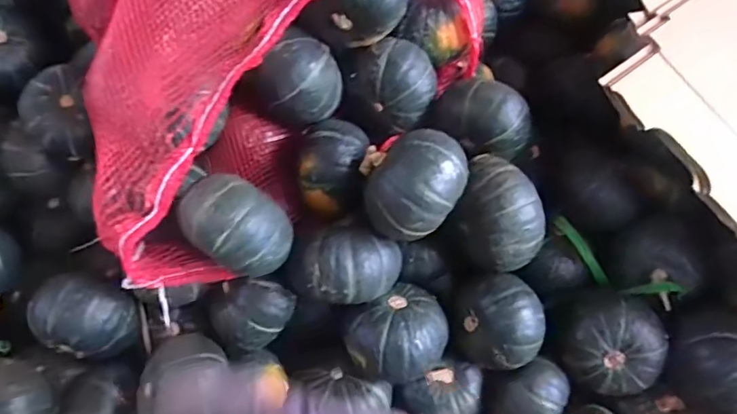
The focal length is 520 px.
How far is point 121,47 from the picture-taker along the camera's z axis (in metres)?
0.416

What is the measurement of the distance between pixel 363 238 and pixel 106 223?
208 millimetres

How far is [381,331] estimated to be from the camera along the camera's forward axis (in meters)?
0.447

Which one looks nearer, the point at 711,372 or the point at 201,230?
the point at 201,230

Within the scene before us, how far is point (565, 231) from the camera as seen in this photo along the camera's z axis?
0.502 m

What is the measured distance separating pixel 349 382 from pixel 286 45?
12.19 inches

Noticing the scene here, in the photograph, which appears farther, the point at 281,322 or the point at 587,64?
the point at 587,64

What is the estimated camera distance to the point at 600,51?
1.900 ft

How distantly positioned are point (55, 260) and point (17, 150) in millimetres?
139

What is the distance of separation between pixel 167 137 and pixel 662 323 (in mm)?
457

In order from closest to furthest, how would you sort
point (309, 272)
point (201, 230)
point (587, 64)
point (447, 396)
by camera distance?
point (201, 230) < point (309, 272) < point (447, 396) < point (587, 64)

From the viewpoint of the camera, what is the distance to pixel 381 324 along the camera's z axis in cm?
45.2

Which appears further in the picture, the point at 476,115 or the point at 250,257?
the point at 476,115

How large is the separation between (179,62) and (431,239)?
0.898 feet

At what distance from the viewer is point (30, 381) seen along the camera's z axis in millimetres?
434

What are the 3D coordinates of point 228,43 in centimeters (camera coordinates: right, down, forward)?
(-11.3, -13.1, 41.6)

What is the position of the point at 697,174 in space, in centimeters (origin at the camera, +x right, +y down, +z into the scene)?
(26.0, -2.5, 41.0)

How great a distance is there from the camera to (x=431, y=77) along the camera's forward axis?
1.595 ft

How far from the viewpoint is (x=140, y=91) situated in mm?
413

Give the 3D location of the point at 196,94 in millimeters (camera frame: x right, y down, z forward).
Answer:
(-134, -88, 404)

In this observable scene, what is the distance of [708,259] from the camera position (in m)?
0.500

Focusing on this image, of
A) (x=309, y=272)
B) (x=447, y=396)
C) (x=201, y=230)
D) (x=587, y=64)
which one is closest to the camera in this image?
(x=201, y=230)

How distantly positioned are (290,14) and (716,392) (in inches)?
18.64
